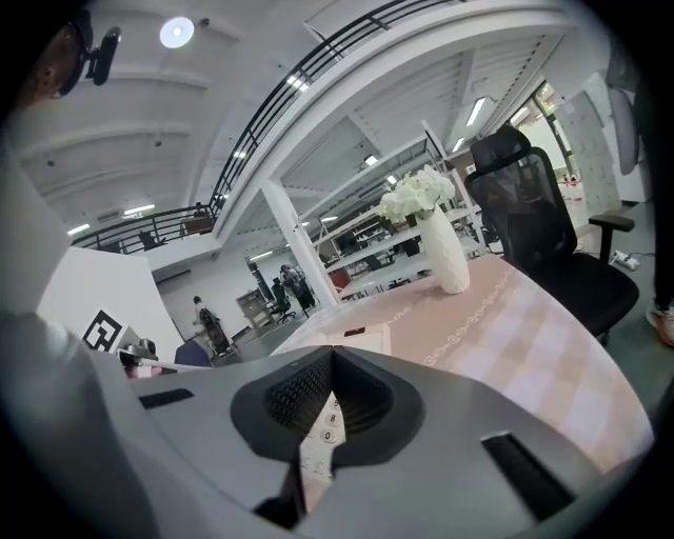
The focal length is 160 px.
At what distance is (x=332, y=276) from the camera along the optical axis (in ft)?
8.136

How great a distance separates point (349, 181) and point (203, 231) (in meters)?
3.846

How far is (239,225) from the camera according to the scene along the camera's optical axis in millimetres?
3041

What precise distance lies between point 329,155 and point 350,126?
688 mm

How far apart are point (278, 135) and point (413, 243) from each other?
8.159ft

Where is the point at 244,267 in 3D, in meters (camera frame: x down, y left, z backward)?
(0.043, 2.822, -4.572)

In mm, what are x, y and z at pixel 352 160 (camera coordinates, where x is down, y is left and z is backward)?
(-2294, -371, -3044)

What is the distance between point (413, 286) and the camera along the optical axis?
43.4 centimetres

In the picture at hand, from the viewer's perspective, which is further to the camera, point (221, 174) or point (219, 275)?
point (219, 275)

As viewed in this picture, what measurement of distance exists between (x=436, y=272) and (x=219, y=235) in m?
4.344

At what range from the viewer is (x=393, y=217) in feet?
0.871

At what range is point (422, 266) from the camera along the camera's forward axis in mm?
1672

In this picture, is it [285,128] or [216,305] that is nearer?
[285,128]

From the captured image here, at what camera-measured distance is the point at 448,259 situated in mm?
270

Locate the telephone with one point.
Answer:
(358, 339)

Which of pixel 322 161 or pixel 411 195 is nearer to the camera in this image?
pixel 411 195

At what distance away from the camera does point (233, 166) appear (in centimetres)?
263.4

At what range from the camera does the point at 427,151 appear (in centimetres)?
149.5
